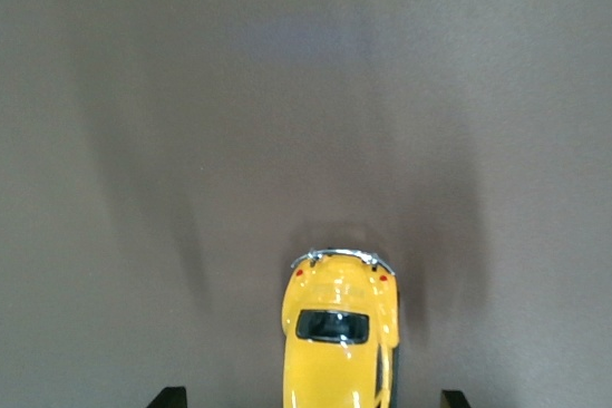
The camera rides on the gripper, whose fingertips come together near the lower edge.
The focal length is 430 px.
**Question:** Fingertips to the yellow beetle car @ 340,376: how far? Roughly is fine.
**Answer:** 2 cm

